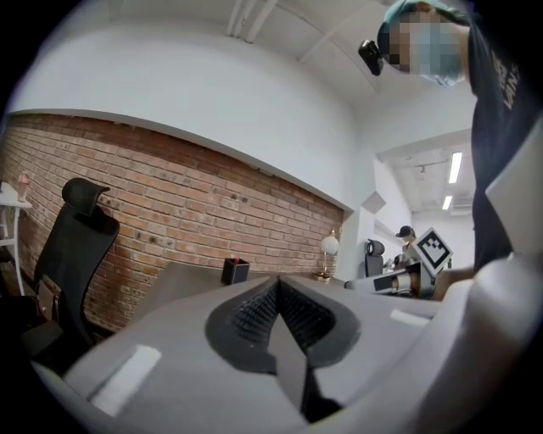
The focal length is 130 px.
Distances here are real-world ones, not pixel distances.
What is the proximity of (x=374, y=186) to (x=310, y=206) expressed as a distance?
0.71 metres

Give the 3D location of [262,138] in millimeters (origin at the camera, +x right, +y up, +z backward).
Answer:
(-63, 474, -712)

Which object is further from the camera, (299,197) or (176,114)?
(299,197)

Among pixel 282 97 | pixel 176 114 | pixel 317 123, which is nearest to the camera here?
pixel 176 114

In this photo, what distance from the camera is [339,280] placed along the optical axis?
3.042ft

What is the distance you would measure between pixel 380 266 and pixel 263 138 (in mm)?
1618

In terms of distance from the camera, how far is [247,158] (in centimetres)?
69.6

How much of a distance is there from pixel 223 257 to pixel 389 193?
9.383ft

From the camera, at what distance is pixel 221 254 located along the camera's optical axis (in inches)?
27.84

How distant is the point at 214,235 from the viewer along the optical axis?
69.2 cm

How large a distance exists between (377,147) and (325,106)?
0.77 meters

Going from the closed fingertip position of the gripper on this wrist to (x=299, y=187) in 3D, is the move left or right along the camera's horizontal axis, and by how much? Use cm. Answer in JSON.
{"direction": "right", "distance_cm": 21.1}

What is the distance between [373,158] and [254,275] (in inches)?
62.43

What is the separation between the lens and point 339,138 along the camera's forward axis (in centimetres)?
114.6

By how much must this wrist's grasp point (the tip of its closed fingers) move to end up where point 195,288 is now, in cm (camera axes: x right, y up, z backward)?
(-30.5, -22.8, -29.8)

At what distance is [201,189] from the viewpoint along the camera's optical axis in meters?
0.67

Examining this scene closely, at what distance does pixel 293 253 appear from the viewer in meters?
0.95

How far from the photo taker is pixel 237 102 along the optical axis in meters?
0.64

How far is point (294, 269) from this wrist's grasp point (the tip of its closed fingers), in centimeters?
93.6

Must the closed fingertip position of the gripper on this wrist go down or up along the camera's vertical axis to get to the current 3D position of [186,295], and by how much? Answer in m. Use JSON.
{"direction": "down", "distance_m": 0.222}

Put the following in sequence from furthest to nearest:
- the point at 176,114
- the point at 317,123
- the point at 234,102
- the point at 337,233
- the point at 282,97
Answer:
the point at 337,233 > the point at 317,123 > the point at 282,97 > the point at 234,102 > the point at 176,114

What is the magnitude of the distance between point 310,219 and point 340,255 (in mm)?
559

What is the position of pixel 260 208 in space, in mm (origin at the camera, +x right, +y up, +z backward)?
(-79, 45, -839)

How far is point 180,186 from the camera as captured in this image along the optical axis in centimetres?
61.0

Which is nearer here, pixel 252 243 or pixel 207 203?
pixel 207 203

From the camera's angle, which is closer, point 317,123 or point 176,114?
point 176,114

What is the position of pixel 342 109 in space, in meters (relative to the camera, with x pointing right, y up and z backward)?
(0.929, 1.421, -1.288)
